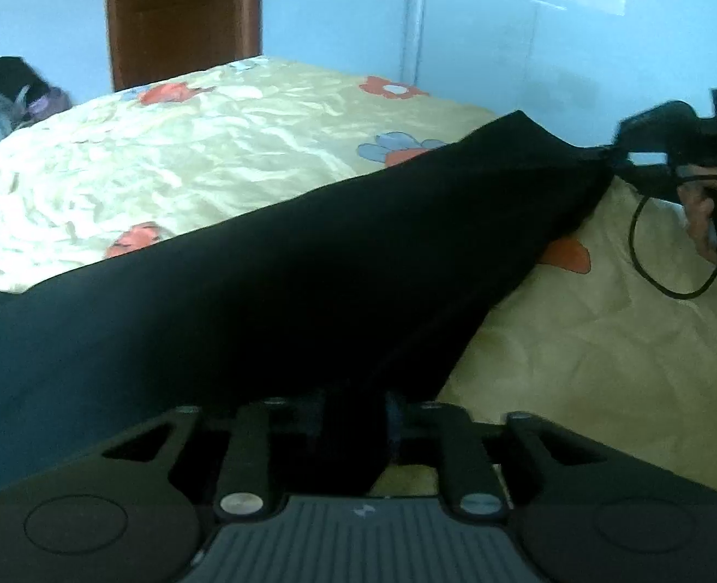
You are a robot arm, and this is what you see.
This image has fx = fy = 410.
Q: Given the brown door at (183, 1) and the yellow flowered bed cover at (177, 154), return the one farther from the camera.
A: The brown door, I'd say.
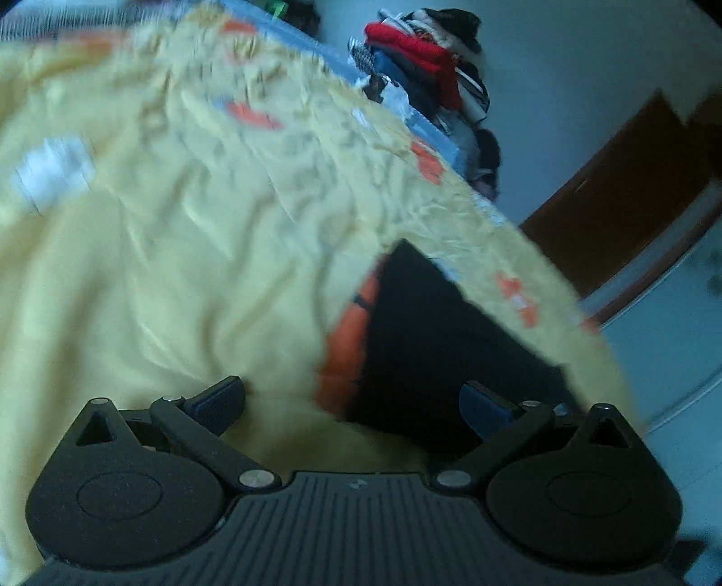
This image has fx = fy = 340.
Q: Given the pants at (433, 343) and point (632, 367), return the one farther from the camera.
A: Point (632, 367), I'd say.
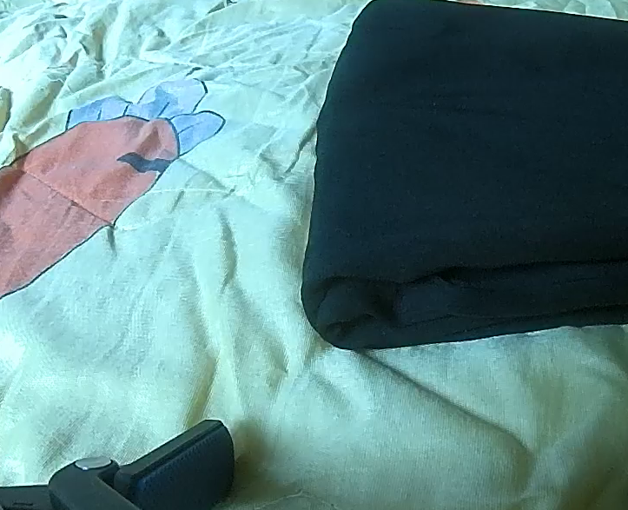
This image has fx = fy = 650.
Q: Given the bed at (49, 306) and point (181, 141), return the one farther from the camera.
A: Point (181, 141), I'd say.
